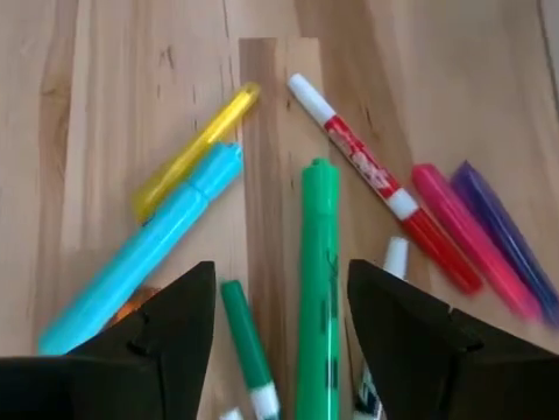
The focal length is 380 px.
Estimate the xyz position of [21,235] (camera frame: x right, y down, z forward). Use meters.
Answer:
(-0.120, 0.012, 0.166)

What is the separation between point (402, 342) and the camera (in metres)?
0.077

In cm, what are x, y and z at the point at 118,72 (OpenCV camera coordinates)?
(-8.4, -7.1, 18.9)

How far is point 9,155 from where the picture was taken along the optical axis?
17.3 centimetres

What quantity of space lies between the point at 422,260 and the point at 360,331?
3.99 inches

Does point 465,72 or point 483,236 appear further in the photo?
point 465,72

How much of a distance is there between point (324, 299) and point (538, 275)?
4.15 inches

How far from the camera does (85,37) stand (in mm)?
192

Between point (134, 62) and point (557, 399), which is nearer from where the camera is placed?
point (557, 399)

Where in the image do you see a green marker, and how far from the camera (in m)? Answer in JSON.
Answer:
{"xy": [319, 280], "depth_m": 0.164}

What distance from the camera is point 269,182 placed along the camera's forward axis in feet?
0.609

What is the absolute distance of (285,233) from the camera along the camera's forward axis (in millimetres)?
181

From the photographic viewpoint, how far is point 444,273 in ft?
0.609

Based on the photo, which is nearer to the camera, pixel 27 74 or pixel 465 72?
pixel 27 74

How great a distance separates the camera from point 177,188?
0.166 meters

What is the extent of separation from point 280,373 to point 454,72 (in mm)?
180

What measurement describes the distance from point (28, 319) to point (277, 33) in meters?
0.188

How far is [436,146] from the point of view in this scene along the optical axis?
0.658ft
